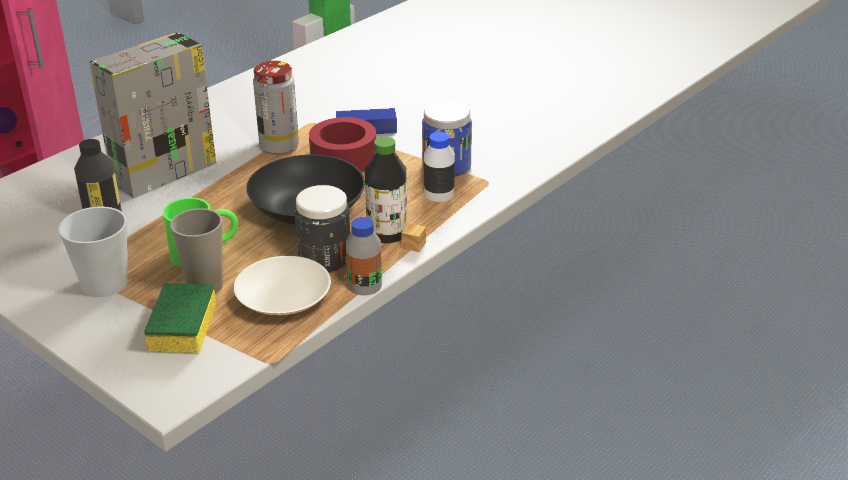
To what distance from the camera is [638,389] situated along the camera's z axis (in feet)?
7.967

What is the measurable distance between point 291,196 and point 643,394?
3.343 feet

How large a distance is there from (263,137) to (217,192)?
0.459 ft

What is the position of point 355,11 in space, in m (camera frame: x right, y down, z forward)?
(-0.252, -0.841, 4.146)

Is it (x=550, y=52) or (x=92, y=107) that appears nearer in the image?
(x=550, y=52)

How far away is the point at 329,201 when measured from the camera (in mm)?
1565

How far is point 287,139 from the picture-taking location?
1.870m

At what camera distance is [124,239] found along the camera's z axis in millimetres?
1535

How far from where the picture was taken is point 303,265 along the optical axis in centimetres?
159.1

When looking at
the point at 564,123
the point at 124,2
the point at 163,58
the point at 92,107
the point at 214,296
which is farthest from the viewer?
the point at 124,2

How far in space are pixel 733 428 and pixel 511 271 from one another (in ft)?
2.294

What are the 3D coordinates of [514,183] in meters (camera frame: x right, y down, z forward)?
(0.145, -0.091, 1.806)

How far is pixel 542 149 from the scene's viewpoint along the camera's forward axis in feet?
6.222

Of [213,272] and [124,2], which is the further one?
[124,2]

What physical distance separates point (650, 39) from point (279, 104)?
0.835 metres

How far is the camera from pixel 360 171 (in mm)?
1751

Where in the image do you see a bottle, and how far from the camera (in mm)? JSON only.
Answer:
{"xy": [363, 258], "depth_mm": 1526}

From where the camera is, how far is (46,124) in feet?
8.535
